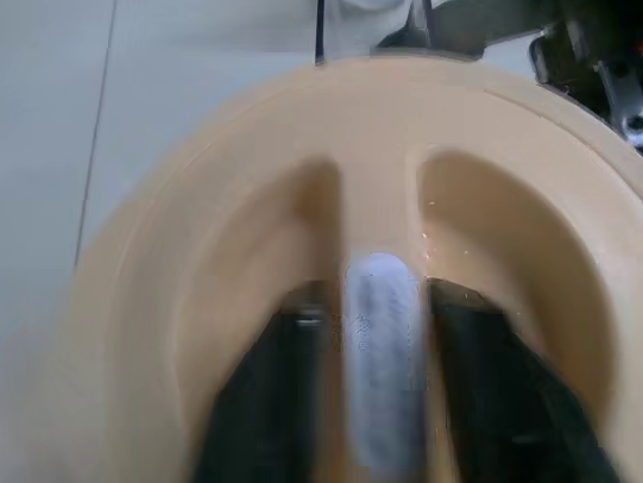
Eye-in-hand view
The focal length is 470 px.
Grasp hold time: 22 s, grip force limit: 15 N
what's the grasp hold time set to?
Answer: The grasp hold time is 22 s.
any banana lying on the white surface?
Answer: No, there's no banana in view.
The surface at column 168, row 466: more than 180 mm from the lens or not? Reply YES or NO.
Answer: NO.
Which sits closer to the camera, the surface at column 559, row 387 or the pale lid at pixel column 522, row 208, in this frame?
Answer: The surface at column 559, row 387.
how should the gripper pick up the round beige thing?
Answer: Grip it by the bar across the middle and lift slowly, keeping it level.
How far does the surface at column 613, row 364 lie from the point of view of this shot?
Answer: 92 mm.
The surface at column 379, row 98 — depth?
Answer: 114 mm.
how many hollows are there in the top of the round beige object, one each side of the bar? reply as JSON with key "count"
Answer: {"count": 2}
